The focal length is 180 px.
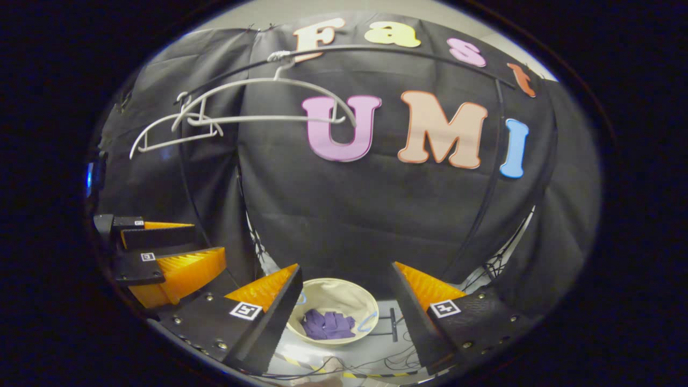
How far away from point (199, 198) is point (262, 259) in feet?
2.18

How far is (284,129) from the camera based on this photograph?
2.071ft

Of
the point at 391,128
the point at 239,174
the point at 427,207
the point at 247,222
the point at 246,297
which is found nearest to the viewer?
the point at 246,297

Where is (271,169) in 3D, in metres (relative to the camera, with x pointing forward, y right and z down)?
(0.714, -0.331, -0.147)

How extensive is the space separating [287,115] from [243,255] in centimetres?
88.1

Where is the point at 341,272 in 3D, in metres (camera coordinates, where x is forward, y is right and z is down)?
(0.864, -0.020, 0.464)

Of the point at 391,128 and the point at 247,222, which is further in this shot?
the point at 247,222

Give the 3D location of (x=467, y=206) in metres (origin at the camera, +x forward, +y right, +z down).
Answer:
(0.601, 0.528, 0.043)

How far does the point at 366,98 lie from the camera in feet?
1.69

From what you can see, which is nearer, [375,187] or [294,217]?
[375,187]

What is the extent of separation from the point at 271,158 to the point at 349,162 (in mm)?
353

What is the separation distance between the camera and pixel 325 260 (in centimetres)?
84.8

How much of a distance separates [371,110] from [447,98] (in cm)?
29.9

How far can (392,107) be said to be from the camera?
0.51 m

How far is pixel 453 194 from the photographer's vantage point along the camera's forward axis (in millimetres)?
598

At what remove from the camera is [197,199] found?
1.759ft

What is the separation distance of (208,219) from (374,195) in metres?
0.76

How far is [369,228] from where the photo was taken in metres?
0.73

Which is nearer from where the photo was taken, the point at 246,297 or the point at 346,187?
the point at 246,297

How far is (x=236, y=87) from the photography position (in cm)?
50.7

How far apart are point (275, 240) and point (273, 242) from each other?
2.7 centimetres

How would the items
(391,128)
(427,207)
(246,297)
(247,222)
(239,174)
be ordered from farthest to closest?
(247,222) → (239,174) → (427,207) → (391,128) → (246,297)

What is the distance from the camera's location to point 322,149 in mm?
646
